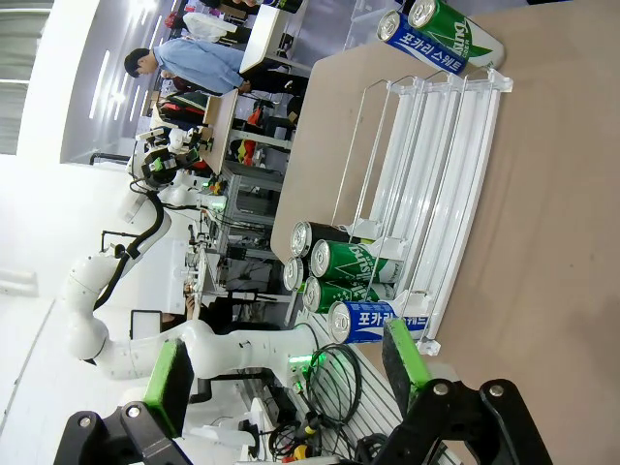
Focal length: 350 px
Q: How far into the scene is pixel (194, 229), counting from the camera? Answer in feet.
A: 11.4 feet.
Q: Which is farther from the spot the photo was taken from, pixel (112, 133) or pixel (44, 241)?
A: Pixel (112, 133).
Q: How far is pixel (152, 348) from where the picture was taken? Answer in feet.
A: 2.8 feet.
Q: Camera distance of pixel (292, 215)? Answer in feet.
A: 3.2 feet.
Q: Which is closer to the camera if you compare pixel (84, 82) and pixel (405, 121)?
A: Pixel (405, 121).
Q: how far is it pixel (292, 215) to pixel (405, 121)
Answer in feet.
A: 1.6 feet.
